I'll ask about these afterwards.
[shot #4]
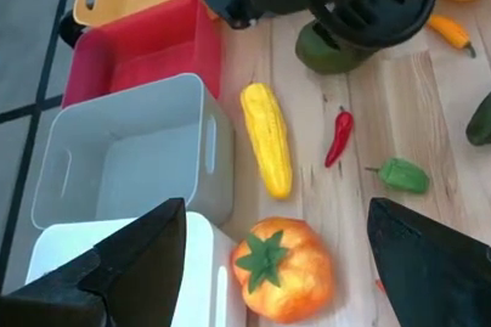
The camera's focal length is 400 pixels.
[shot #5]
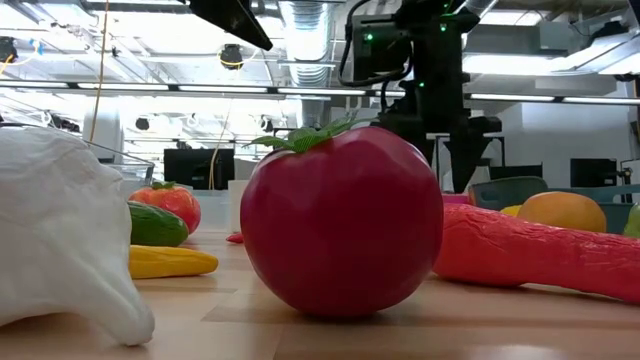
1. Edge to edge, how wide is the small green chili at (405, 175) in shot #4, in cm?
2.6
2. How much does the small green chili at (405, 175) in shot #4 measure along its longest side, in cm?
4.0
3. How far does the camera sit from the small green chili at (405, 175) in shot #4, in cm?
31.5
